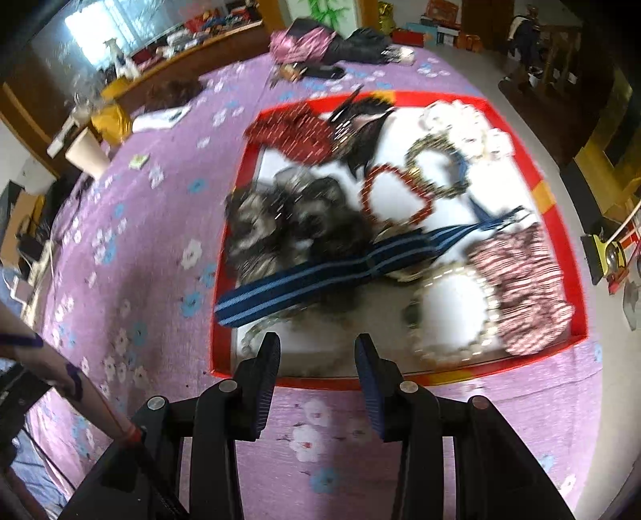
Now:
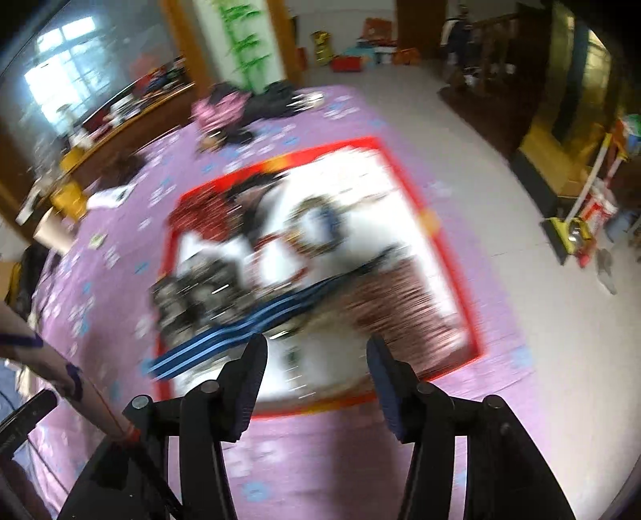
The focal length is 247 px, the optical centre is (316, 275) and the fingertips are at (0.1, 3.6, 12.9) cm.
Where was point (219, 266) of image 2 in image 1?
[330, 183]
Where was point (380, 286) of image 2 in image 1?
[513, 245]
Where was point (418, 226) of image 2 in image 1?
[532, 197]
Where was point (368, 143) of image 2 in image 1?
[478, 103]
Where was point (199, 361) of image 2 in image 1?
[287, 305]
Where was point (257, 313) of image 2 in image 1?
[376, 249]
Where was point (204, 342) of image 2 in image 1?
[299, 278]
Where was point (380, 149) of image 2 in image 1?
[491, 112]
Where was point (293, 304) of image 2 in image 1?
[421, 246]
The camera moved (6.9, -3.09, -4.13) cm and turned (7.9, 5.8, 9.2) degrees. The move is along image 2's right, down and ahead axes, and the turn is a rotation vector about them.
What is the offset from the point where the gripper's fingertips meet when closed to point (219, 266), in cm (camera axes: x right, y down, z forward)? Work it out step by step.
In image 1: (330, 183)
Lens distortion: too large to triangulate
Depth ≈ 20.6 cm
Right of the camera ≈ -8.6 cm
Down from the camera ≈ -0.8 cm
From the fingertips = (right, down, depth) - fingertips = (-8.6, -0.8, 20.6) - (0.1, 3.6, 12.9) = (-8.7, -4.4, 7.7) cm
If I closed now, would that point be between the fingertips? no
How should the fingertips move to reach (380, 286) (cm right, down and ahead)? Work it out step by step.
In image 1: (513, 245)
Lens distortion: too large to triangulate
Depth ≈ 17.7 cm
Right of the camera = (x - centre x) × depth / focal length = (380 - 316) × 17.7 / 247 = 4.6 cm
Down from the camera = (y - centre y) × depth / focal length = (286 - 275) × 17.7 / 247 = 0.8 cm
From the fingertips = (right, down, depth) - fingertips = (4.6, 0.8, 17.7) - (0.1, 3.6, 12.9) = (4.5, -2.8, 4.8) cm
If I closed now, would that point be between the fingertips? no
